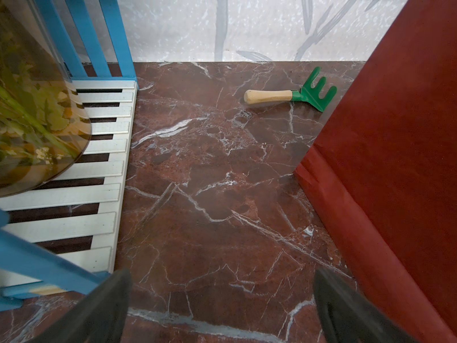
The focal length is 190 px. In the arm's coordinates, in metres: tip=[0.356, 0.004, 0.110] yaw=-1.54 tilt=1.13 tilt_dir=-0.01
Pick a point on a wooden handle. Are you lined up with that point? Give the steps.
Wooden handle: pixel (254, 97)
Going straight down, the gripper lands at: (211, 302)
Gap right in the picture ≈ 0.062 m
Gap up in the picture ≈ 0.266 m
Picture right, in the arm's axes = (cos(yaw), sin(yaw)) = (cos(-1.54), sin(-1.54)) = (0.031, -1.000)
Picture up, in the arm's axes = (-sin(yaw), cos(yaw)) = (1.000, 0.031)
Move = gap right · picture right + gap up · picture up = 0.062 · (0.031, -1.000) + 0.266 · (1.000, 0.031) = (0.268, -0.054) m
New position = tip + move = (0.356, 0.004) + (0.268, -0.054) = (0.624, -0.050) m
Length of the move = √(0.268² + (-0.054)²) = 0.273 m
Lined up (within 0.02 m)? 0.273 ≥ 0.02, so no
